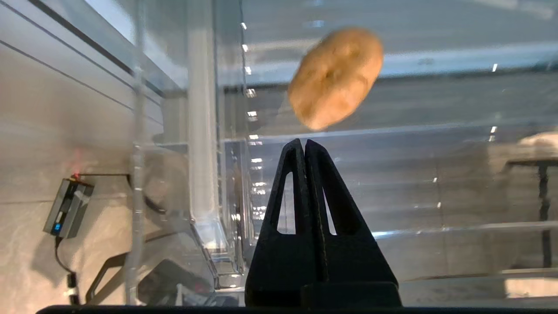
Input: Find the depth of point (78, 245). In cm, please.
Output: 116.7 cm
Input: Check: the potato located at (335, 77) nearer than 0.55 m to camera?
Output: yes
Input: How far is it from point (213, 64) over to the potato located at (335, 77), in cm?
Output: 10.4 cm
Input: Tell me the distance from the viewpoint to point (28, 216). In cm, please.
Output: 119.0 cm
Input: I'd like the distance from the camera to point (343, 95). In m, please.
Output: 0.227 m
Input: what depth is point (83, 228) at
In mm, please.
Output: 1175 mm
